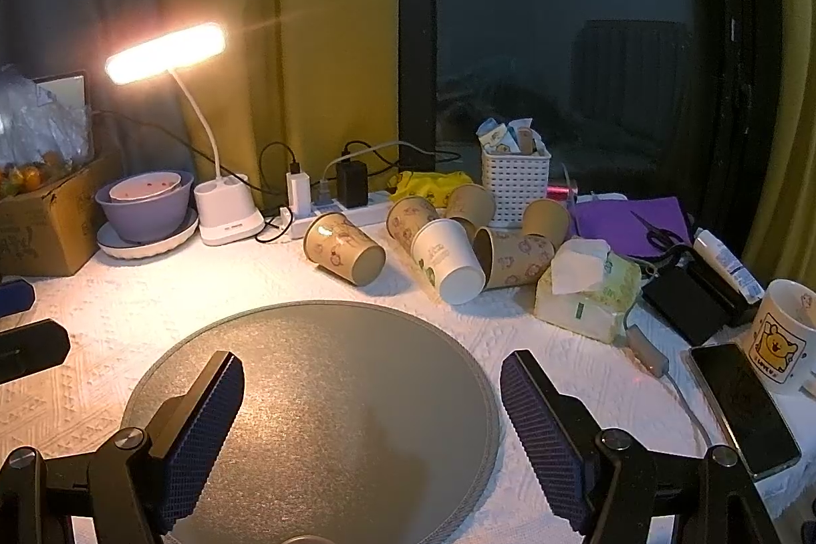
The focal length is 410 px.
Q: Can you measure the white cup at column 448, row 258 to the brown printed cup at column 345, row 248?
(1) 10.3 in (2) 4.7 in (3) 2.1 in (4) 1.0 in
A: 2
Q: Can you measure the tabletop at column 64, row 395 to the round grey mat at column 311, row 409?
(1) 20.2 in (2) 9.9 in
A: 2
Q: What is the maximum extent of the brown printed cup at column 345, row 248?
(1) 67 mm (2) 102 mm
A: 2
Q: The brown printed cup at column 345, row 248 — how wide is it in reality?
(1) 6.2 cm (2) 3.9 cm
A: 1
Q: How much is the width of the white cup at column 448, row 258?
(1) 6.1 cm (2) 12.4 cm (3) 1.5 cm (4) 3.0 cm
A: 1
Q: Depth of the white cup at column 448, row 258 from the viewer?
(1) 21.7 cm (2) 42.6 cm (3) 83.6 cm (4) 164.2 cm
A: 2
